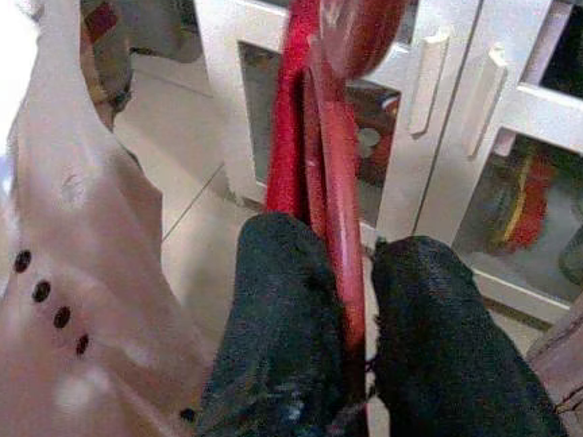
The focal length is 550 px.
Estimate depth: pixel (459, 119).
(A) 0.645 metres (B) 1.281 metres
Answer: A
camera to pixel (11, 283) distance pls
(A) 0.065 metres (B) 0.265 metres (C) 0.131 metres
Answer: B
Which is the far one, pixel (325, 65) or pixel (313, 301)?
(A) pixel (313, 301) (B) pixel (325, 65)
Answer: B
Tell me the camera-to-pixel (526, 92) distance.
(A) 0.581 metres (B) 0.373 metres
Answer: A
